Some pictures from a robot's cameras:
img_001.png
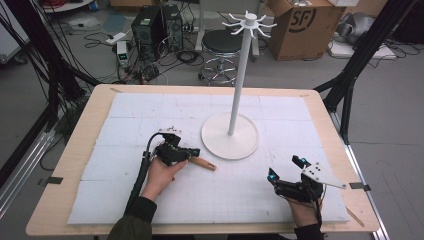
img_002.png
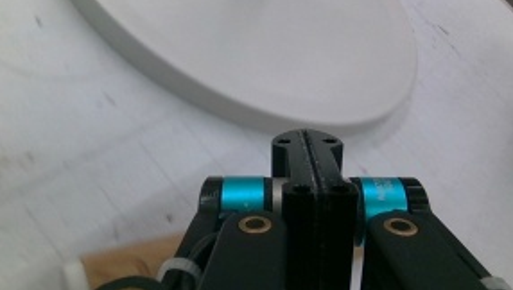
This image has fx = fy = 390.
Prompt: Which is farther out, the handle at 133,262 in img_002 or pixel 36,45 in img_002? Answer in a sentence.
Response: Of the handle at 133,262 in img_002 and pixel 36,45 in img_002, the one with the larger depth is pixel 36,45 in img_002.

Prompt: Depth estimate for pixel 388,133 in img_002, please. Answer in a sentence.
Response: The camera sees pixel 388,133 in img_002 at a depth of 20.2 cm.

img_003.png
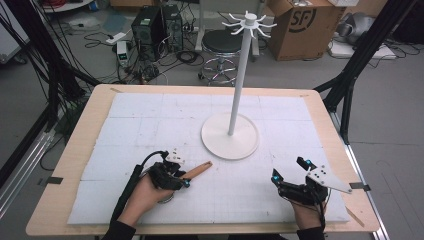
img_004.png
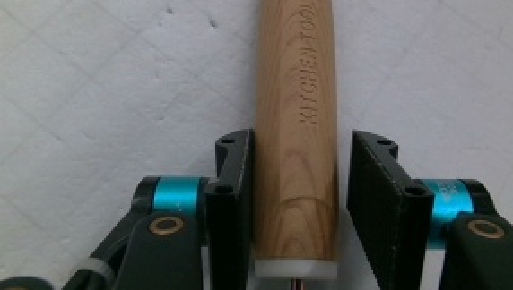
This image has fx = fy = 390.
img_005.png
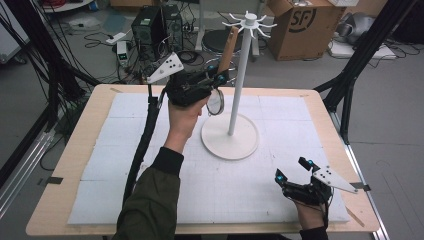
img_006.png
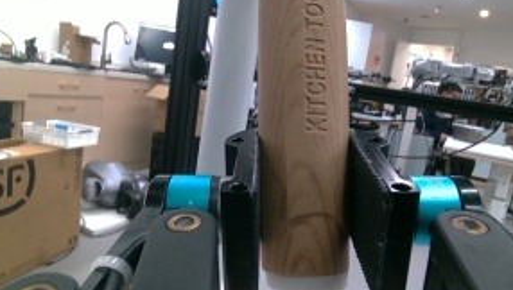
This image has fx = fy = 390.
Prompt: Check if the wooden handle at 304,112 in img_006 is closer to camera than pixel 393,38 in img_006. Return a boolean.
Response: True

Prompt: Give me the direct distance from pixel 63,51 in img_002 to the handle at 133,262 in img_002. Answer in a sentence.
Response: distance from pixel 63,51 in img_002 to the handle at 133,262 in img_002 is roughly 8.1 cm

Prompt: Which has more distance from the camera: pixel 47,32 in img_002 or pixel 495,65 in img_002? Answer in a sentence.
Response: For pixel 495,65 in img_002 versus pixel 47,32 in img_002, the deeper object is pixel 495,65 in img_002.

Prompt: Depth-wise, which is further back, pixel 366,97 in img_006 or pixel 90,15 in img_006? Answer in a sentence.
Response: As for pixel 366,97 in img_006 and pixel 90,15 in img_006, the farther away is pixel 90,15 in img_006.

